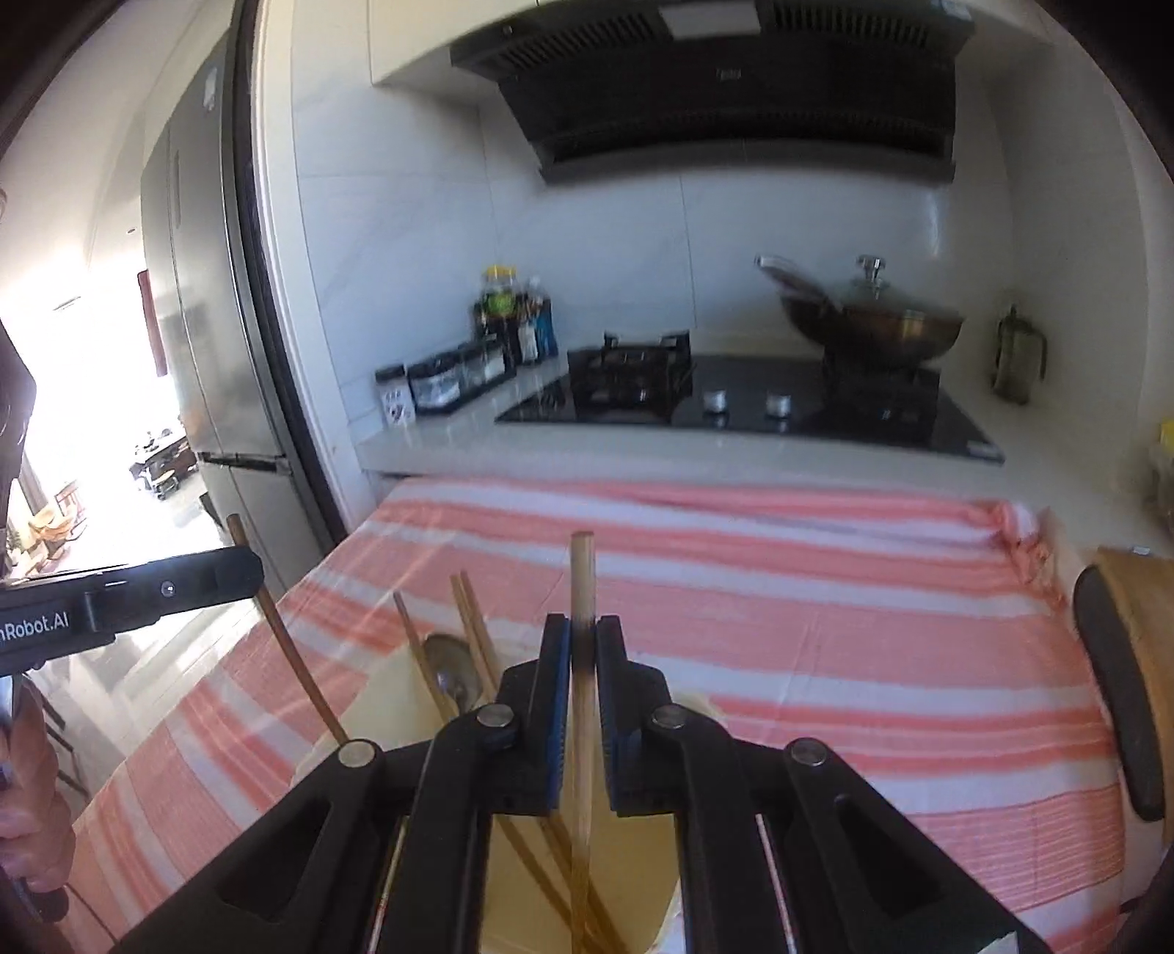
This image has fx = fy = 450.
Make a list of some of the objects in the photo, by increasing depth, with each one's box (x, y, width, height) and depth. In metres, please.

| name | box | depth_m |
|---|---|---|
| metal spoon | [423, 632, 60, 82] | 0.205 |
| black wok | [756, 256, 207, 113] | 0.462 |
| seasoning jar | [374, 364, 41, 62] | 0.703 |
| black gas stove | [497, 332, 508, 132] | 0.708 |
| seasoning jar | [407, 352, 55, 60] | 0.753 |
| seasoning jar | [456, 342, 30, 51] | 0.832 |
| seasoning jar | [484, 334, 23, 48] | 0.906 |
| seasoning jar | [481, 265, 38, 56] | 0.935 |

